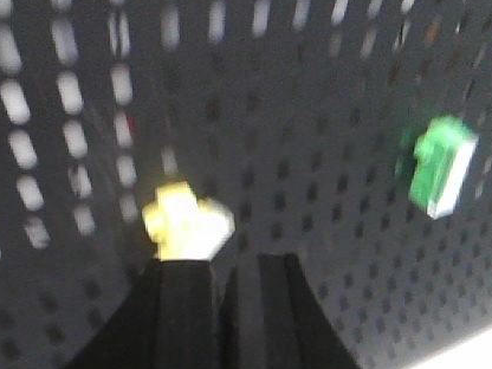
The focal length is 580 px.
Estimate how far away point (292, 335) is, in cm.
8.8
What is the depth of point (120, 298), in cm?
22.5
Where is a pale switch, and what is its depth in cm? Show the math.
Pixel: (186, 226)
Endpoints: (147, 203), (218, 250)
Apparent size = √((218 − 147)² + (250 − 203)²) = 85 px
Actual size ≈ 3.1 cm
Depth = focal length × actual size / apparent size = 580 × 3.1 / 85 = 21.2 cm
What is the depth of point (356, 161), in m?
0.25
